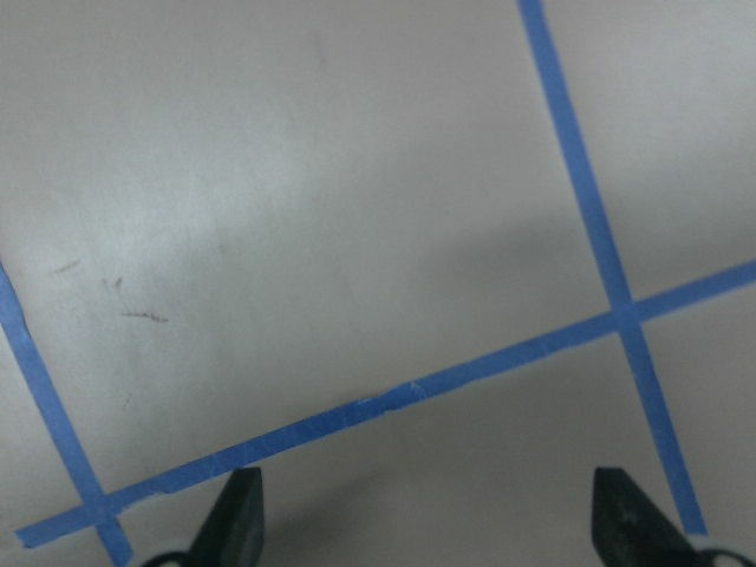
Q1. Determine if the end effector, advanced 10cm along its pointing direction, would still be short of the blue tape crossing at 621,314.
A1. no

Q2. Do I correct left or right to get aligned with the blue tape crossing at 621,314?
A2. right

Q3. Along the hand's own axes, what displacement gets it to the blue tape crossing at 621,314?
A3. 8.9cm right, 3.7cm up, 7.8cm forward

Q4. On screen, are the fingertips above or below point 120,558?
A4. above

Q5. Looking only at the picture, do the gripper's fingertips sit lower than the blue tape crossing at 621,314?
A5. yes

